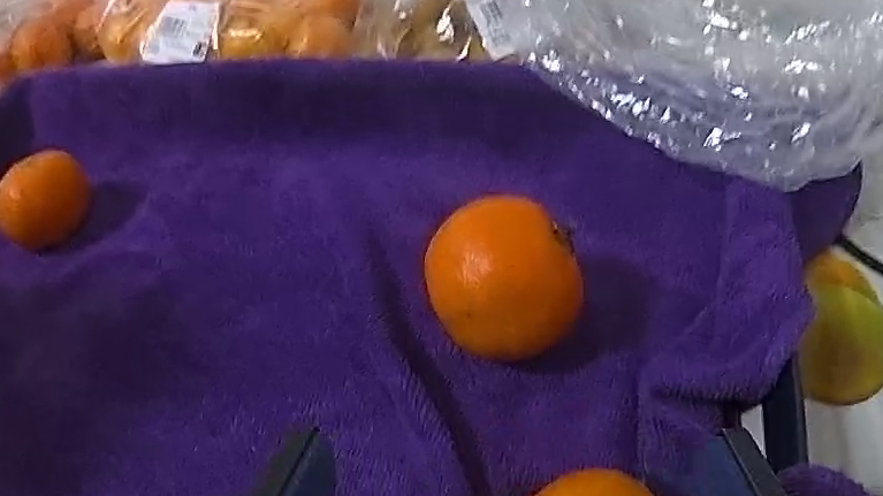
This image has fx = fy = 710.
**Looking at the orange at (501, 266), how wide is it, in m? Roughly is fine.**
I'd say 0.04 meters.

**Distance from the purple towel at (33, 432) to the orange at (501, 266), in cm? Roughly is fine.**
About 15 centimeters apart.

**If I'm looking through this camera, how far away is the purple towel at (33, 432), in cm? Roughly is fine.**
It's roughly 17 centimeters from the lens.

